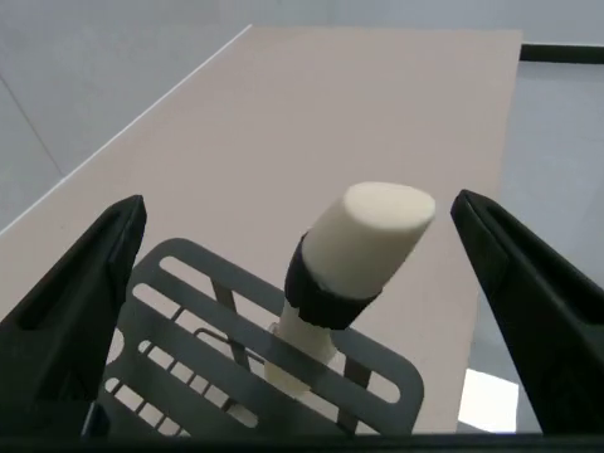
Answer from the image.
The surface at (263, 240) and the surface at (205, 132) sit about 30 centimetres from each other.
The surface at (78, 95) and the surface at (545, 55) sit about 234 centimetres from each other.
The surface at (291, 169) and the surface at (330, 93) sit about 22 centimetres from each other.
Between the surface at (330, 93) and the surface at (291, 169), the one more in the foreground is the surface at (291, 169).
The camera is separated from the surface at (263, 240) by 50 centimetres.
